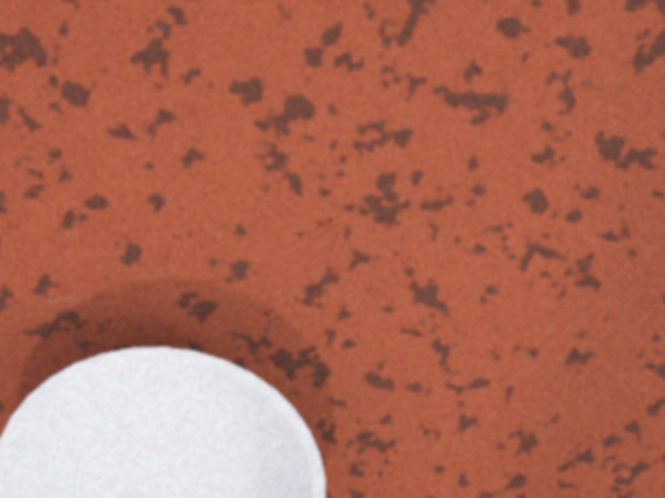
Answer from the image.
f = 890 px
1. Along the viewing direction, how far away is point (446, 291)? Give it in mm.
253 mm
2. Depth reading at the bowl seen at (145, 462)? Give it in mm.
259 mm
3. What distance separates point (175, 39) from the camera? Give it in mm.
219 mm
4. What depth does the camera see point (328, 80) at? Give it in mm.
227 mm
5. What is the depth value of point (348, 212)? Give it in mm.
241 mm
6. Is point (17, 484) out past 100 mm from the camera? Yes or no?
Yes
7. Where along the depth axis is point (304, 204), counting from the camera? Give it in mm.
239 mm
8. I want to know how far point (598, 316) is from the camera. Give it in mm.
260 mm
